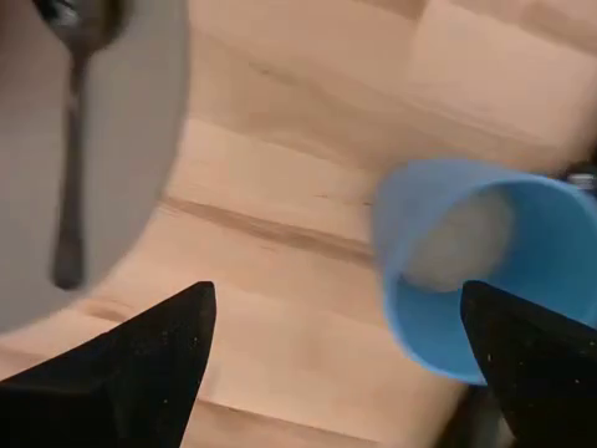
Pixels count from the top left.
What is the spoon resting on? A pale grey plate.
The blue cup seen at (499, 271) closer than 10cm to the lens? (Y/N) N
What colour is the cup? Light blue.
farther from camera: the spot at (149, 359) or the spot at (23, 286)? spot at (23, 286)
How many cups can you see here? There is one cup.
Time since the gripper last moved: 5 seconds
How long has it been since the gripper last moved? It has been 5 seconds since the gripper last moved.
